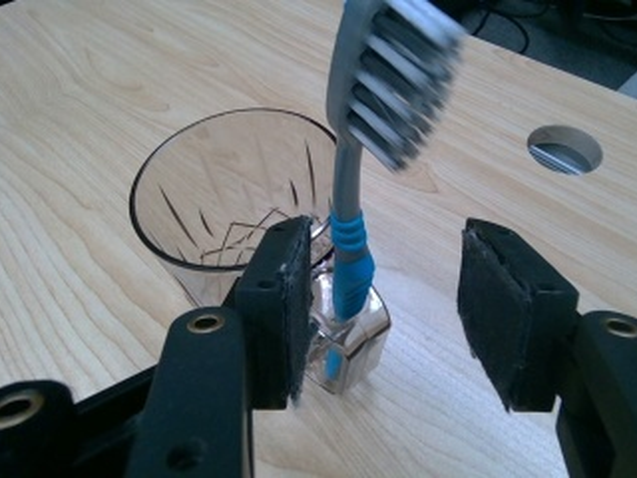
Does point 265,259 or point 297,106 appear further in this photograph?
point 297,106

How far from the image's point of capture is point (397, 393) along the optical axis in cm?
20.3

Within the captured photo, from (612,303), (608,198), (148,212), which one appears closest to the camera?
(148,212)

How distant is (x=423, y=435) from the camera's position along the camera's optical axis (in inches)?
7.50

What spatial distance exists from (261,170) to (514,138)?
19.5 centimetres

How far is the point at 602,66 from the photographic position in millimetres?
1370

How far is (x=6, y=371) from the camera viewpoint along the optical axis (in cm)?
23.1

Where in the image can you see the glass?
(219, 200)

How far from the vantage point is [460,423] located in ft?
0.63

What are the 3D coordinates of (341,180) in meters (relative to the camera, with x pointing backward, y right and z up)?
(-0.095, 0.005, 0.013)

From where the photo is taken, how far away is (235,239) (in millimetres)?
227

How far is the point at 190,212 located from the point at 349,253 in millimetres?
117

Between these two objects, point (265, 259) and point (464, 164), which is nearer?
point (265, 259)

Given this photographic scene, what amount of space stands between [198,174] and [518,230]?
7.22 inches

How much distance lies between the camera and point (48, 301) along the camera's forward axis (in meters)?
0.26

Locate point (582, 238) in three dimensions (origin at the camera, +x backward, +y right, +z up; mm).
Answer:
(-243, 156, 1)

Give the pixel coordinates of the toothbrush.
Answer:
[353, 214]

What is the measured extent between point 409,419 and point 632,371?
152 millimetres

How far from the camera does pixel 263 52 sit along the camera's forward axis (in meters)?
0.39
